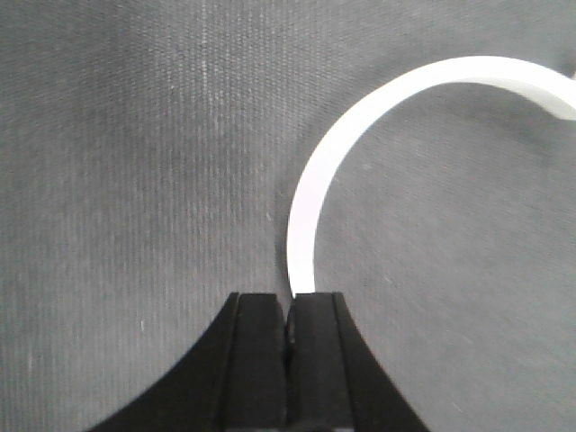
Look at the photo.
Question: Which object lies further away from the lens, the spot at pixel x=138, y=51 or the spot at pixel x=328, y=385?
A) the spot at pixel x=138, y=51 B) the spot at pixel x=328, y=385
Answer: A) the spot at pixel x=138, y=51

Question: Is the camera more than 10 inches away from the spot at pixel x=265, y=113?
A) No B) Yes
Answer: A) No

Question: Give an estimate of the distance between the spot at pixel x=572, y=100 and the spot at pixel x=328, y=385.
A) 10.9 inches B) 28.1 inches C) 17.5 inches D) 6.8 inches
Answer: D) 6.8 inches

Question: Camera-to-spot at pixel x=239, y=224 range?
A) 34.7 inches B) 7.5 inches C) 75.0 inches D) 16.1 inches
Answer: B) 7.5 inches

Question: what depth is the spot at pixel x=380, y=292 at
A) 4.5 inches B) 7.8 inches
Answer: B) 7.8 inches

